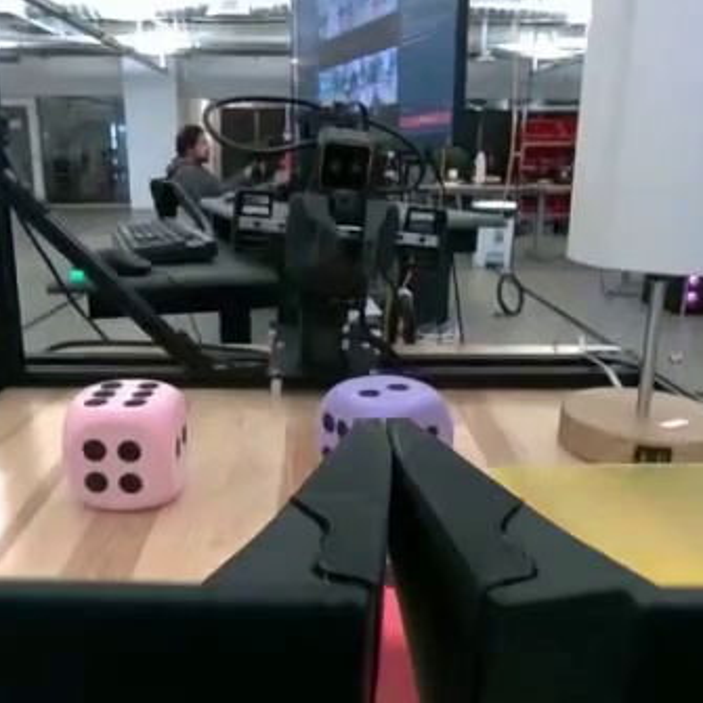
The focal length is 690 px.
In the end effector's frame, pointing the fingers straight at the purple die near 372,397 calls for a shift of 1.1 in right and 7.1 in down.
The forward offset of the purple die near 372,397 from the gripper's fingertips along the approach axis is 14.9 in.
